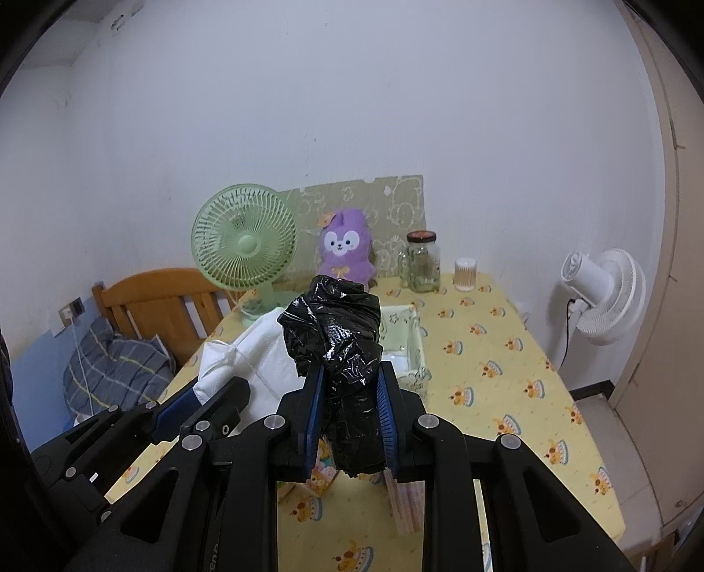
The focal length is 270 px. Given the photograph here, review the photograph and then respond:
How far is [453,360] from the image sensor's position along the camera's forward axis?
1.377ft

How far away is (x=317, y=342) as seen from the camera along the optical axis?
0.395 feet

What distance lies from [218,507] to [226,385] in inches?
3.18

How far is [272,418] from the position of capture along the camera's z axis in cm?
7.8

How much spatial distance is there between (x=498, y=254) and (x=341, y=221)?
45.9 cm

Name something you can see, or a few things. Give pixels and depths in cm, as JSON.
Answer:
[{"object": "crumpled black plastic bag", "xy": [335, 330], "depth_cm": 12.0}]

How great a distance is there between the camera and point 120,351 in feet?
2.652

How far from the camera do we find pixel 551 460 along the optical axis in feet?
0.705

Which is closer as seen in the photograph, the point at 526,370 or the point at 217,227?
the point at 526,370

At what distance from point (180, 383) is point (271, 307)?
28.1cm

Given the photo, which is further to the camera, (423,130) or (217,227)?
(423,130)

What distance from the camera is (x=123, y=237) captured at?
79.0 cm

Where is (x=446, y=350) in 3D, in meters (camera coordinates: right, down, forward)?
(0.168, 0.085, 0.446)

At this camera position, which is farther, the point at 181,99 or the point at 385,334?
the point at 181,99

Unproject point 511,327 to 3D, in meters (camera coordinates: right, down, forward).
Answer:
(0.320, 0.051, 0.466)

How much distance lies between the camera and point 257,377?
14.2 centimetres

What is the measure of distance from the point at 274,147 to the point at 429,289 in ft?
1.829

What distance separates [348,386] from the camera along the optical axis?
0.108 meters
